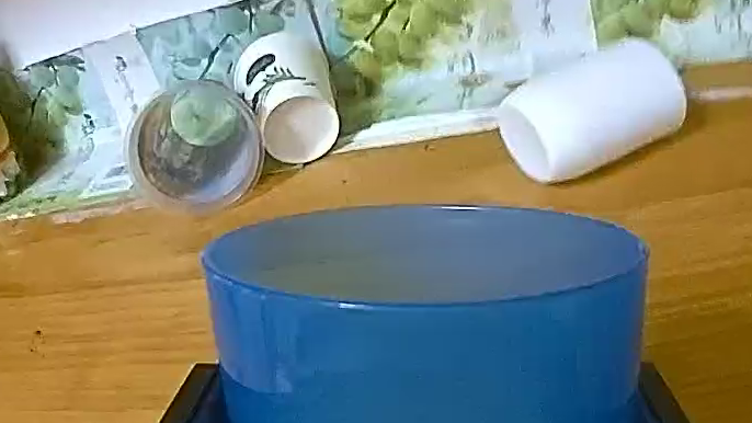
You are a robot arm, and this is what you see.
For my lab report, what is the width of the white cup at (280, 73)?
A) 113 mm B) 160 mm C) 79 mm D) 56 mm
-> D)
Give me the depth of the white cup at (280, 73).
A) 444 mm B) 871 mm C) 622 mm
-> A)
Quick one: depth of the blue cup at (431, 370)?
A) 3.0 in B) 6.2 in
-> A)
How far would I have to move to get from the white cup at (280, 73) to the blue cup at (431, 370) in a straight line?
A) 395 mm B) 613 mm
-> A)
